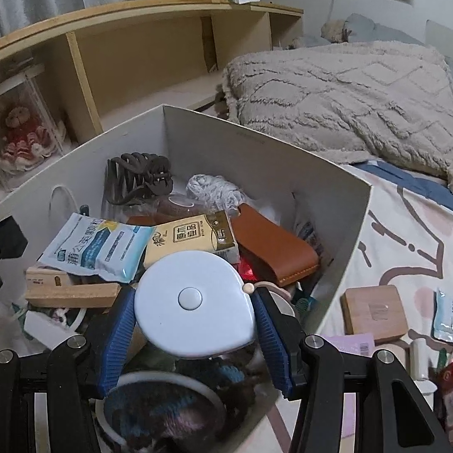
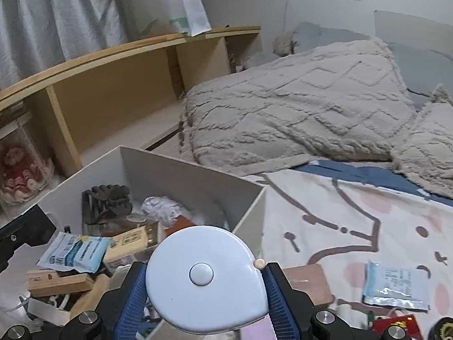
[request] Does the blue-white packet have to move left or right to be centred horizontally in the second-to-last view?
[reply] Right
